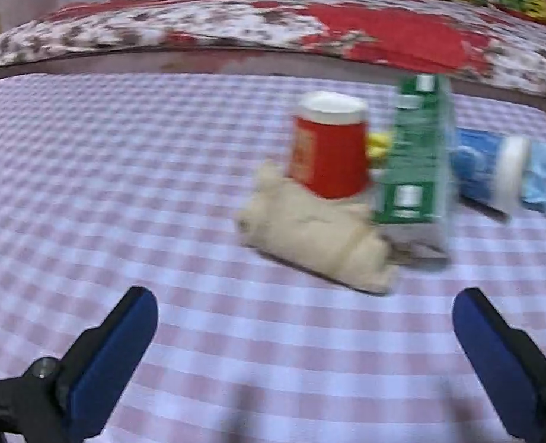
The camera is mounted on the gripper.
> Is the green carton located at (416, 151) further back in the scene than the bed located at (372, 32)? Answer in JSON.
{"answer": false}
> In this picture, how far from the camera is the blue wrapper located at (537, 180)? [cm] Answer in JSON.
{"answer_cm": 25.8}
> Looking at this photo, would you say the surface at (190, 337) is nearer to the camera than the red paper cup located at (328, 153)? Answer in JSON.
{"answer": true}
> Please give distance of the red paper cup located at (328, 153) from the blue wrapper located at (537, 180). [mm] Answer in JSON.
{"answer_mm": 196}
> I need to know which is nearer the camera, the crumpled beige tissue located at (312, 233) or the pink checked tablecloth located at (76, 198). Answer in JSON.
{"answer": "crumpled beige tissue"}
